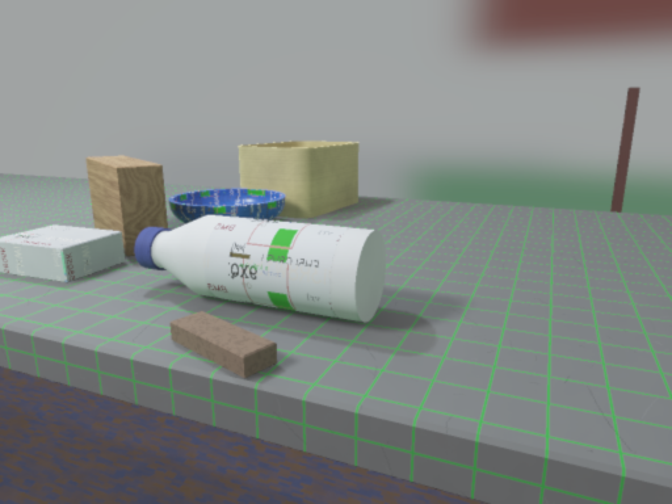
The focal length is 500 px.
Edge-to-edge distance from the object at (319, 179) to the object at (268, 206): 12 mm
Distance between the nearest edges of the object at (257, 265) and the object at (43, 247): 60 mm
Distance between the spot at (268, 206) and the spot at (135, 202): 130 mm
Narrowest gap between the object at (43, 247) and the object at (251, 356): 145 mm
